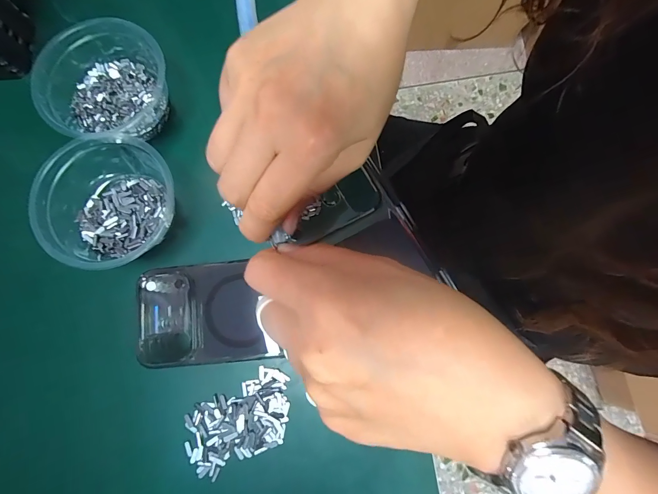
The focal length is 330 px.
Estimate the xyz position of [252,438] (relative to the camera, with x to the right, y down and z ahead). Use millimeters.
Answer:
(-63, 158, 274)

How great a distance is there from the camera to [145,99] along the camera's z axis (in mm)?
316

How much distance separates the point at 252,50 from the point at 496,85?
4.244ft

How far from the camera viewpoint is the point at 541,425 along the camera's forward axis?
0.12 m

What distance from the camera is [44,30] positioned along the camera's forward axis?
36.5 cm

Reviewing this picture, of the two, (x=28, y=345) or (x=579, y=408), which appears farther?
(x=28, y=345)

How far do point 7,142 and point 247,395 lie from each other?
15.12 inches

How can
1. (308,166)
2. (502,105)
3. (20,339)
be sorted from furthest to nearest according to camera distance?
(502,105), (20,339), (308,166)

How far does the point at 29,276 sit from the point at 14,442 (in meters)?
0.18

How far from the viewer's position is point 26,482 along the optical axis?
0.33 meters

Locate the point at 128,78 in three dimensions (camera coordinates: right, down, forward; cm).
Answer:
(-19.3, -16.2, 31.8)

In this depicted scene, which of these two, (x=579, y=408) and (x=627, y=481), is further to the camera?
(x=627, y=481)

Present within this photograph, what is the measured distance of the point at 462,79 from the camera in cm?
117.6

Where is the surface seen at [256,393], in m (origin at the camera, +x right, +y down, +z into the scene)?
(-0.062, 0.126, 0.283)

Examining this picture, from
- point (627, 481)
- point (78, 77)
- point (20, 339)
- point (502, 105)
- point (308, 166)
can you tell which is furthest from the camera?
point (502, 105)

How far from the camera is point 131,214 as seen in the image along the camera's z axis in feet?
0.98

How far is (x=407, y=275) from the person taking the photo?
0.14m

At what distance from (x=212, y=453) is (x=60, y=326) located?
0.881 ft

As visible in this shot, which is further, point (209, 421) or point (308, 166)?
point (209, 421)

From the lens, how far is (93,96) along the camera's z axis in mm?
311

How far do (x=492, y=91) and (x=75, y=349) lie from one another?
134.9 cm

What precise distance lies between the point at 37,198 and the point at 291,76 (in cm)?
25.1

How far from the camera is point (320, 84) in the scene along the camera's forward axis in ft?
0.46
